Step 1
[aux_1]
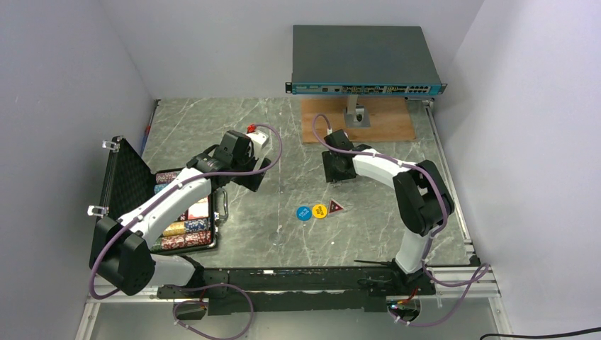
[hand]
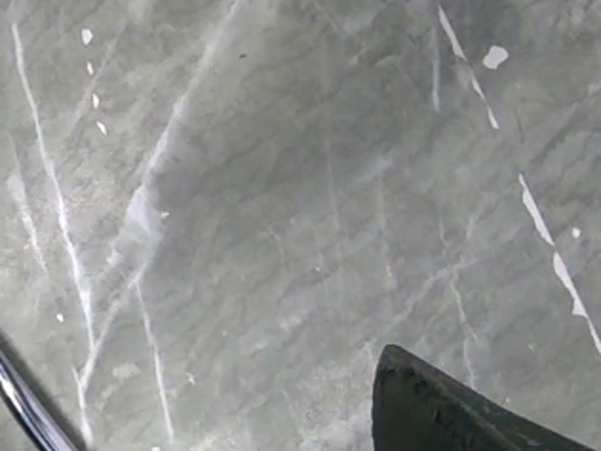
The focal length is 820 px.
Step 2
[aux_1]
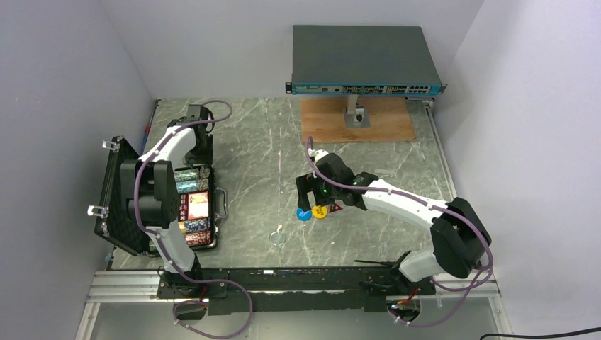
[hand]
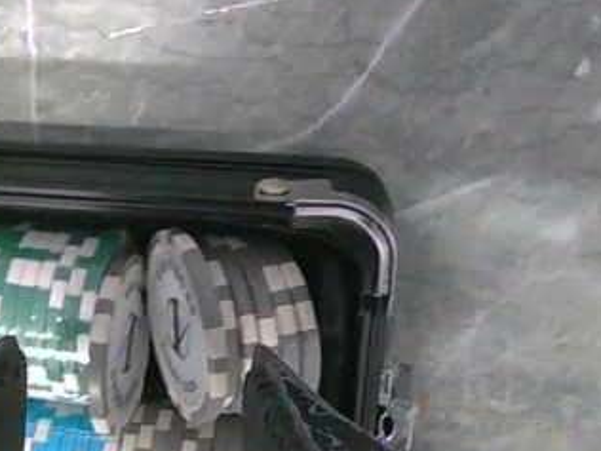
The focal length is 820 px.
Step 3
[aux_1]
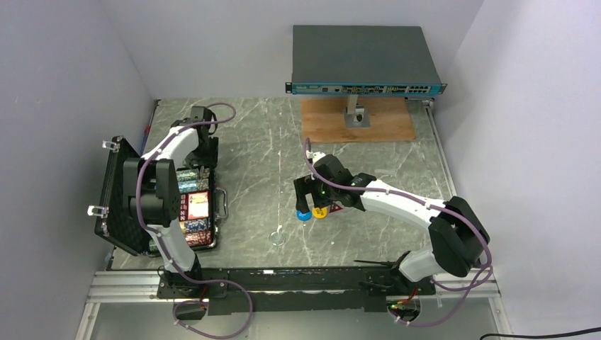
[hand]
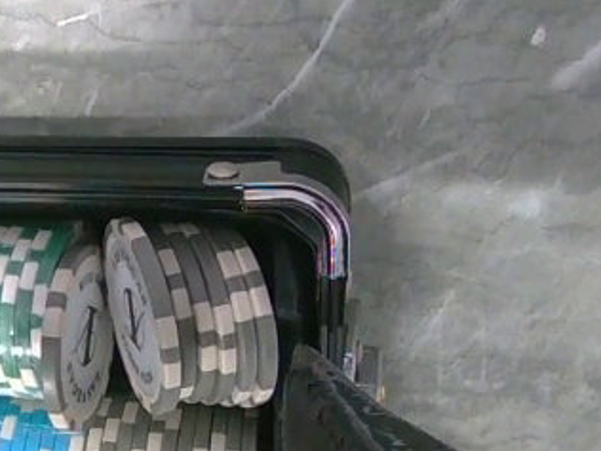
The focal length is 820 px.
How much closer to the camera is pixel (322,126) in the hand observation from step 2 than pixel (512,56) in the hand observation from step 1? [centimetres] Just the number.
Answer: 8.1
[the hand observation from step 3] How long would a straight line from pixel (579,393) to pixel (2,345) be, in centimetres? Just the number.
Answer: 13.6
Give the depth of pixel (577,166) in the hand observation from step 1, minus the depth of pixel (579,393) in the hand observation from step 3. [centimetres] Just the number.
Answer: 6.4
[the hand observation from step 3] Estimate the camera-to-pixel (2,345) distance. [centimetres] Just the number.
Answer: 15.5
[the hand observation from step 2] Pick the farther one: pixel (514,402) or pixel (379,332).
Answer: pixel (514,402)
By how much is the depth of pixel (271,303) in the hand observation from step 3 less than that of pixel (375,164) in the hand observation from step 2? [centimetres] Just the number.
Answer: 3.1
